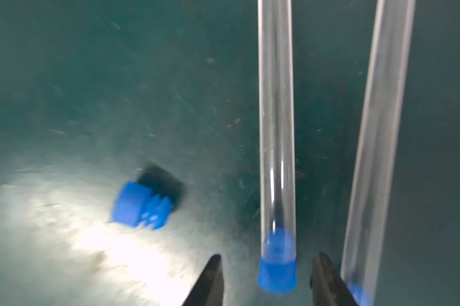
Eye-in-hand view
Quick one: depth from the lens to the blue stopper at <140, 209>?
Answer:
11.1 cm.
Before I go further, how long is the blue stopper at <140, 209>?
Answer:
2.2 cm.
